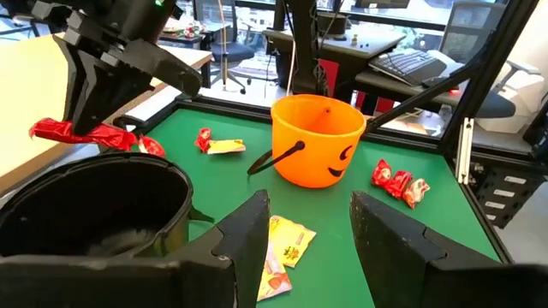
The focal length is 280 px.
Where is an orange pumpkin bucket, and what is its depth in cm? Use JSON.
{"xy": [318, 124], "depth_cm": 61.4}
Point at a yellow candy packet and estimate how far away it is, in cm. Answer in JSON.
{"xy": [221, 146], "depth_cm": 60.0}
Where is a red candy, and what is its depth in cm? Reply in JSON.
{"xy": [381, 176], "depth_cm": 56.5}
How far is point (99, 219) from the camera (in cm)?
37.4
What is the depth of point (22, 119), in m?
0.61
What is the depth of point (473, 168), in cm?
69.3
